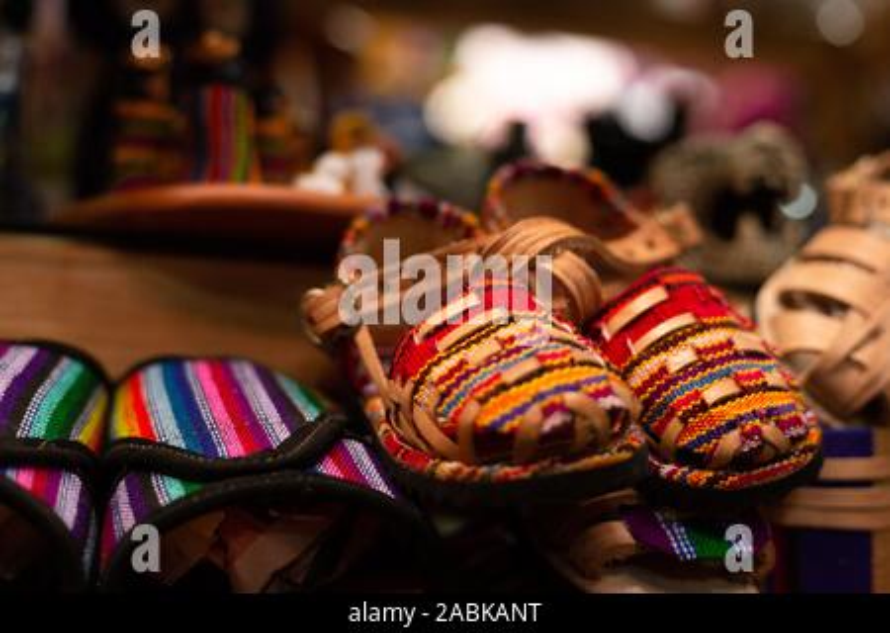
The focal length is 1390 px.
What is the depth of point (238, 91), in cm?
75.4
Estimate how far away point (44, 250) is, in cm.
73.6
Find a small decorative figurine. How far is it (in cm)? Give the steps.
Position in the image: (349, 159)
Edges: (329, 192), (372, 123)
Apparent span = sqrt((372 - 329)**2 + (192 - 123)**2) = 81 px
Actual span ~ 4.7 cm
Depth = focal length * actual span / apparent span = 1390 * 4.7 / 81 = 80.7 cm
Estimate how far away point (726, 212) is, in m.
0.816
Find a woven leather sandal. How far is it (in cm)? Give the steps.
Position in the image: (485, 376)
Edges: (343, 250), (612, 487)
Apparent span = sqrt((612 - 343)**2 + (487 - 250)**2) = 359 px
Actual span ~ 13.4 cm
Depth = focal length * actual span / apparent span = 1390 * 13.4 / 359 = 51.9 cm
